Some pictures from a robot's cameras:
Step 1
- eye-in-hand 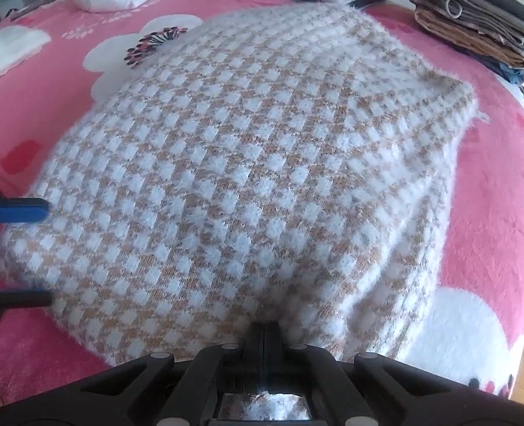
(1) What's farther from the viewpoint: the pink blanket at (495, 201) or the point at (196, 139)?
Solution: pink blanket at (495, 201)
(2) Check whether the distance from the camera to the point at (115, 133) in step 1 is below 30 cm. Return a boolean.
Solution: true
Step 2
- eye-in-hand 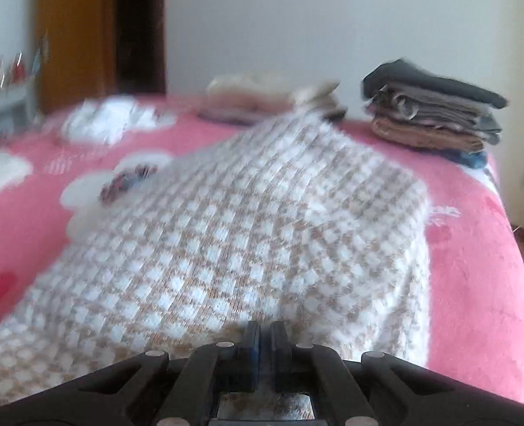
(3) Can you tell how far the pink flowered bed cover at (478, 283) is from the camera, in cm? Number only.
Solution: 22.7
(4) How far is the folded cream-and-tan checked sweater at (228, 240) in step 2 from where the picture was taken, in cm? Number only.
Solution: 16.0
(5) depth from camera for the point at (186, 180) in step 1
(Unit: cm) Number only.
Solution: 13.4
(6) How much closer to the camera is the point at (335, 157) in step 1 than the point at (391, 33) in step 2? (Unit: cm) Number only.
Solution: 107.5
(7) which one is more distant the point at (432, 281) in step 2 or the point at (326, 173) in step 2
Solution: point at (432, 281) in step 2
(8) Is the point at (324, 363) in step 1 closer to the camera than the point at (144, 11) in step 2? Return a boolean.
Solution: true
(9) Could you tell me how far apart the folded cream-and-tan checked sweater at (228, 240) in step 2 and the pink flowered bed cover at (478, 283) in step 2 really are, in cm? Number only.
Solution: 21.9
